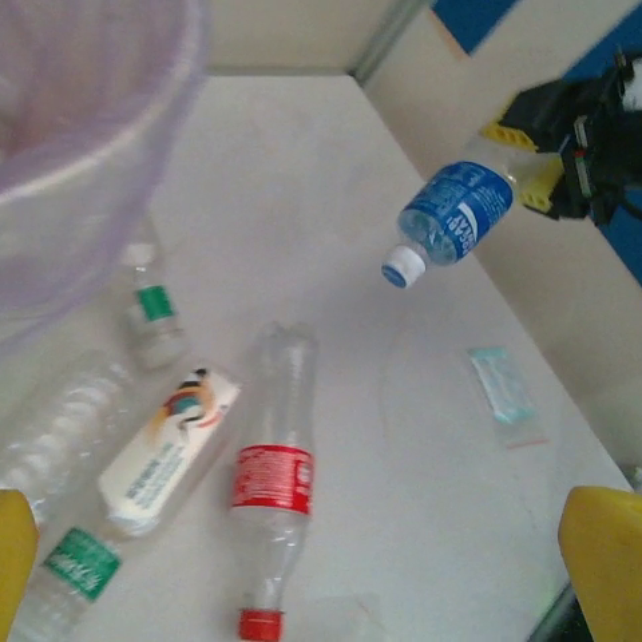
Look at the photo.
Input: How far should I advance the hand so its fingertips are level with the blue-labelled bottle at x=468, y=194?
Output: Approximately 34.1 centimeters.
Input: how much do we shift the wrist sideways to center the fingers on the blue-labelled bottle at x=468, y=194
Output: Probably 13.7 centimeters right.
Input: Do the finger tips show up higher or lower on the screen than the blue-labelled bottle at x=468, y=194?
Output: The finger tips are lower in the image.
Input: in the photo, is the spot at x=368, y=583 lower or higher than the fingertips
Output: In the photo, the spot at x=368, y=583 appears lower than the fingertips.
